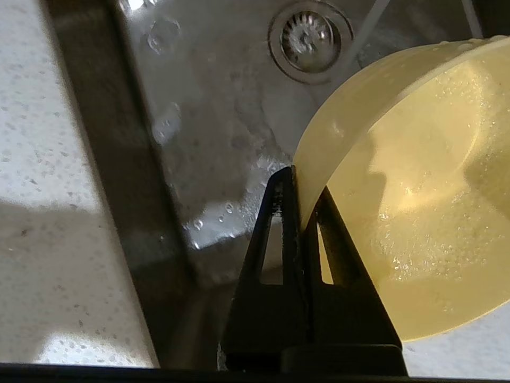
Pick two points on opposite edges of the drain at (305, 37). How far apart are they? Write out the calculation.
True span ~ 10.2 cm
Opposite edges: (273, 19), (338, 57)
Span in the image = sqrt((338 - 273)**2 + (57 - 19)**2) = 75 px
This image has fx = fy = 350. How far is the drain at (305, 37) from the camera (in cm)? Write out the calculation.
Distance = focal length * true span / span in the image = 350 * 10.2 / 75 = 47.6 cm
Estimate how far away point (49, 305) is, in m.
0.211
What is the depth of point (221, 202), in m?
0.445
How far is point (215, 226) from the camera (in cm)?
44.2
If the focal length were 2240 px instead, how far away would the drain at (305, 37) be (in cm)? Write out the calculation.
Distance = focal length * true span / span in the image = 2240 * 10.2 / 75 = 304.6 cm
